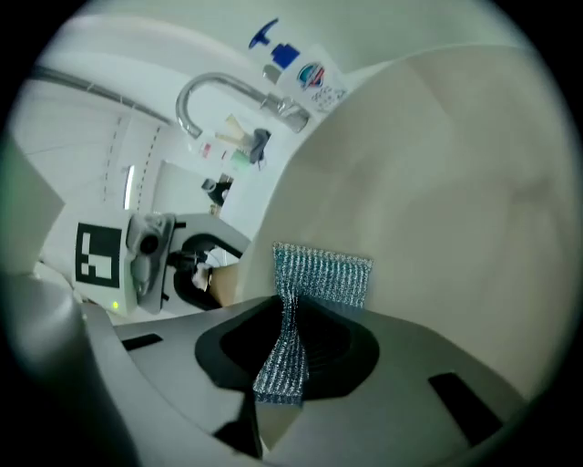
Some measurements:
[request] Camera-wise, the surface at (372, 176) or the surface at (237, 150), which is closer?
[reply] The surface at (372, 176)
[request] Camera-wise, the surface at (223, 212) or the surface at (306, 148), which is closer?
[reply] The surface at (306, 148)
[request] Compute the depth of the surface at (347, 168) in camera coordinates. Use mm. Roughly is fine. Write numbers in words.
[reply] One hundred one millimetres
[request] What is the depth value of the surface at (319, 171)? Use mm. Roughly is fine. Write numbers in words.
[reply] One hundred four millimetres
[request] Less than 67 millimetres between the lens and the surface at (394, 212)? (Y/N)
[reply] N
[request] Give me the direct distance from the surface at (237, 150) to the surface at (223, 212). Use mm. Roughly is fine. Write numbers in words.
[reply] Three hundred thirty-eight millimetres
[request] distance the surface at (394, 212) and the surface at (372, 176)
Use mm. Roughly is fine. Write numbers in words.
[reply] Thirty-six millimetres
